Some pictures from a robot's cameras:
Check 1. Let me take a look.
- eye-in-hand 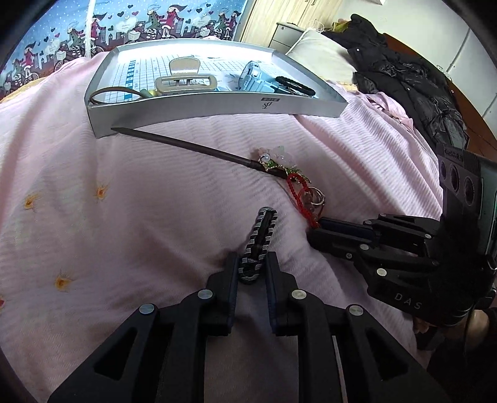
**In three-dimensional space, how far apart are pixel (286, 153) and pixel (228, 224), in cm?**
10.0

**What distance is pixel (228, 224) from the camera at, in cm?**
11.7

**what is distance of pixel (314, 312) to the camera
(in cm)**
6.6

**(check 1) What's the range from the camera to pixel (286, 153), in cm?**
17.6

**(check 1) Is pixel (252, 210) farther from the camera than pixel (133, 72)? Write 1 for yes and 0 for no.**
0

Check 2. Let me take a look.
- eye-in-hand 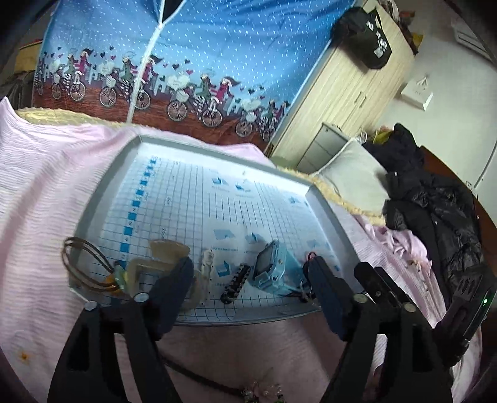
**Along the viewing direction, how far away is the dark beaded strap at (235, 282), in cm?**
18.4

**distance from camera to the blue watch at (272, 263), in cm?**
17.7

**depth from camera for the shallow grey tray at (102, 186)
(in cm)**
16.2

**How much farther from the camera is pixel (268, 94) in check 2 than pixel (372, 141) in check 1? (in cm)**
56.1

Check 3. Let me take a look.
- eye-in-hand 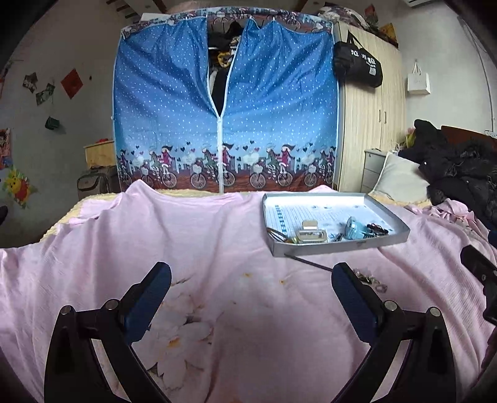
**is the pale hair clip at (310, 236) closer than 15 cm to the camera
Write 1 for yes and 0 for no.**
0

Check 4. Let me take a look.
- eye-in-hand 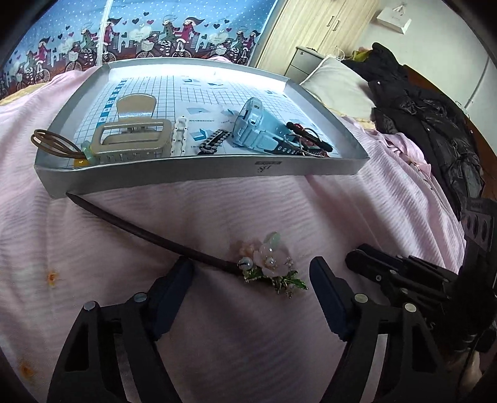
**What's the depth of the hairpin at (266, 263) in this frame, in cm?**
11.6

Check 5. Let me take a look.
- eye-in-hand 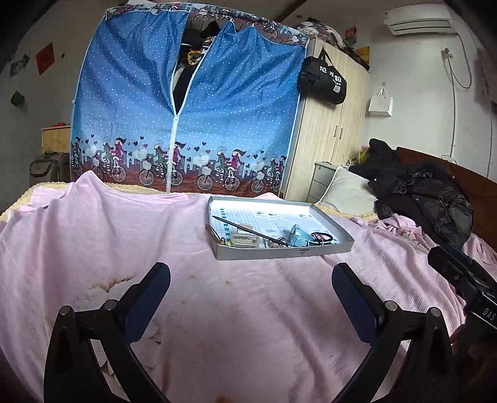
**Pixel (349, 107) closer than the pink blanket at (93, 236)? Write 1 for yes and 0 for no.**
0

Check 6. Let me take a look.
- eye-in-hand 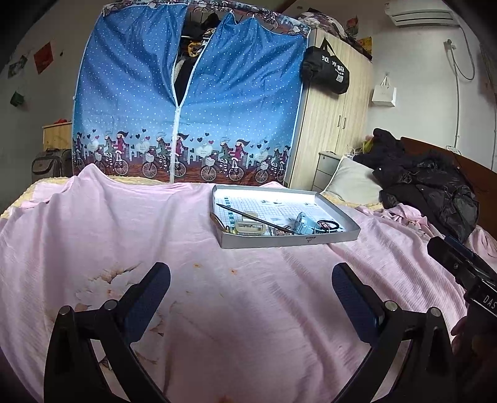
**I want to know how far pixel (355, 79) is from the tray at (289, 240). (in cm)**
164.4

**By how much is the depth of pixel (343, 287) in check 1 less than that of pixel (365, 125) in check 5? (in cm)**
128.9

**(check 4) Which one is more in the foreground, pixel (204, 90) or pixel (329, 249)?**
pixel (329, 249)

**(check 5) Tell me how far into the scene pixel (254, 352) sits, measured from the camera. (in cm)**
15.7

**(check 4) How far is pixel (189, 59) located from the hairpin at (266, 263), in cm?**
32.5

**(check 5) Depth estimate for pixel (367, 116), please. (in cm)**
137.6

